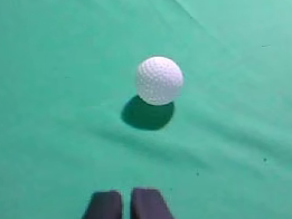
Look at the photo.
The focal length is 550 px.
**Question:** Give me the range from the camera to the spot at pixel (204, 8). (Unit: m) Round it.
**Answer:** ~0.58m

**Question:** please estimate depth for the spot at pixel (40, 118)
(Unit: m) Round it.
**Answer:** ~0.45m

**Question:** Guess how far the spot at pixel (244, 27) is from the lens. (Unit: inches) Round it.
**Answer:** ~22in

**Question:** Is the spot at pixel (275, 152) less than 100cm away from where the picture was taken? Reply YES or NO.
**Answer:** YES

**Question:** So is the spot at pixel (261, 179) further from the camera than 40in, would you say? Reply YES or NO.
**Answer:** NO

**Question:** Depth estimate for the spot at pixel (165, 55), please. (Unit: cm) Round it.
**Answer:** ~52cm

